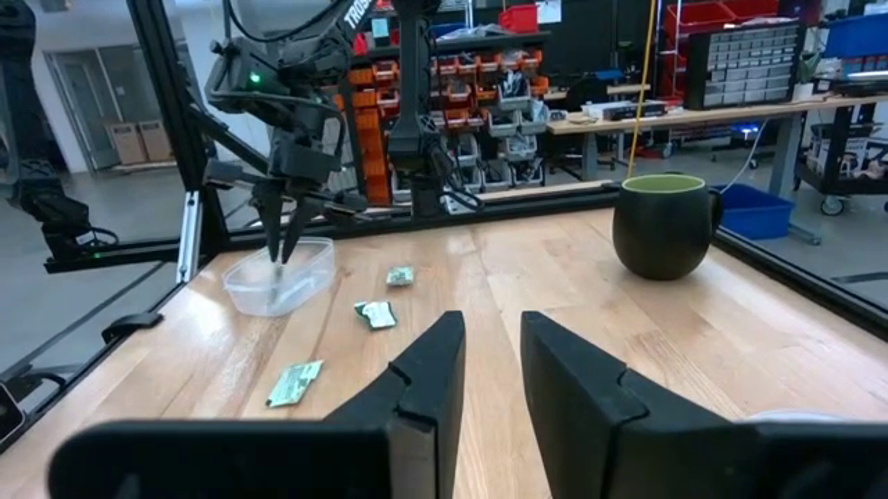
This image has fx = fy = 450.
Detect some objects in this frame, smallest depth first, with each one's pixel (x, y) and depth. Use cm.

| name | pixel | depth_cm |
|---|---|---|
| green white packet | [294, 380] | 39.7 |
| dark green mug | [663, 226] | 46.8 |
| green white packet | [376, 315] | 48.3 |
| clear plastic container | [254, 287] | 51.7 |
| orange storage bin | [532, 61] | 226.9 |
| orange storage bin | [487, 63] | 227.4 |
| orange storage bin | [540, 85] | 236.8 |
| blue plastic bin | [855, 36] | 255.5 |
| blue plastic bin | [749, 212] | 267.2 |
| cardboard box | [126, 139] | 514.3 |

